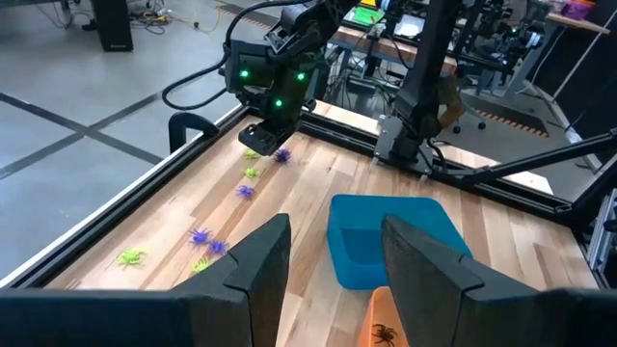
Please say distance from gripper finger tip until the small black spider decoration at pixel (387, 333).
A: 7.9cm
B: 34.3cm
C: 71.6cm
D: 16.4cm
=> B: 34.3cm
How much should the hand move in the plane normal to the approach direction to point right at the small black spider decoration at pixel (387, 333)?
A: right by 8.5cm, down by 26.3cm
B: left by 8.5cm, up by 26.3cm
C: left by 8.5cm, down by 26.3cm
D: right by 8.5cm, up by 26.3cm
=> A: right by 8.5cm, down by 26.3cm
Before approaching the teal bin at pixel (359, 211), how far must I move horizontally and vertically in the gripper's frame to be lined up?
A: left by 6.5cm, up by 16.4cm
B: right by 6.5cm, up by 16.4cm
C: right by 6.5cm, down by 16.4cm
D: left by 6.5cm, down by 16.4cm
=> C: right by 6.5cm, down by 16.4cm
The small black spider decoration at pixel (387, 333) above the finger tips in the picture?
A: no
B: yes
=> A: no
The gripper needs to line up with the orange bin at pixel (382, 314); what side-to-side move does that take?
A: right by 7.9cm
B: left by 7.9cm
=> A: right by 7.9cm
